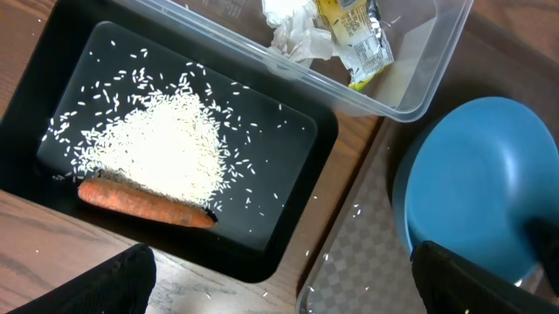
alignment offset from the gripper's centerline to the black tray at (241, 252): 4.2 cm left, 15.3 cm down.
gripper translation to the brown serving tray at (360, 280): 9.1 cm right, 19.7 cm down, 15.9 cm forward.
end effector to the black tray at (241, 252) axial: 15.7 cm.
